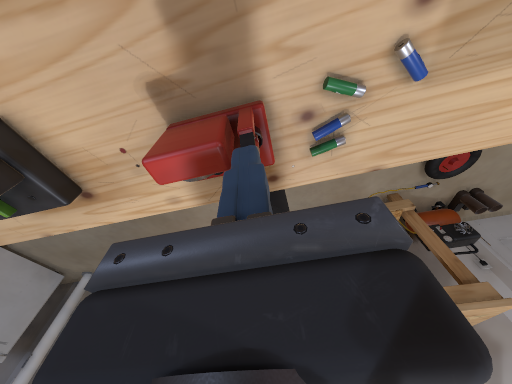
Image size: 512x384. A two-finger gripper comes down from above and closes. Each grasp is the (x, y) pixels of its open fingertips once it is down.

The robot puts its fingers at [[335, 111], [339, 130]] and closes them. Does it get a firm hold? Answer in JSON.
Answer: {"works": true}

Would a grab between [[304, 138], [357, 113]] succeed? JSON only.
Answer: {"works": true}

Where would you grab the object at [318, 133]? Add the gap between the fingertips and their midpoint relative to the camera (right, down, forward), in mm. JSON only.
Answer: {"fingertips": [[298, 138], [362, 111]], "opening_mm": 88, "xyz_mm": [102, -92, 252]}

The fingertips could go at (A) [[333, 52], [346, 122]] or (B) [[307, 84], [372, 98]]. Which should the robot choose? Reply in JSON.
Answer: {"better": "B", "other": "slips"}

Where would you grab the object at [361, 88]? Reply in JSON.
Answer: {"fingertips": [[335, 102], [351, 68]]}

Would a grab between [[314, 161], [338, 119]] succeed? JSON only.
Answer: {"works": false, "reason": "blocked"}

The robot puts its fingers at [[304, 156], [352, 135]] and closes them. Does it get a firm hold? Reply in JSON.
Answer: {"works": true}

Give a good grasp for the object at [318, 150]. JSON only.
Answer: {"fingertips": [[298, 155], [356, 131]]}

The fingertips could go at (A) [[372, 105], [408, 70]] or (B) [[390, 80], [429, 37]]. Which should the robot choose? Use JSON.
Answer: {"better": "B", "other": "finger_hits_object"}

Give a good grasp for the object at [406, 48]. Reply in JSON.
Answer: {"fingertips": [[392, 75], [426, 43]]}

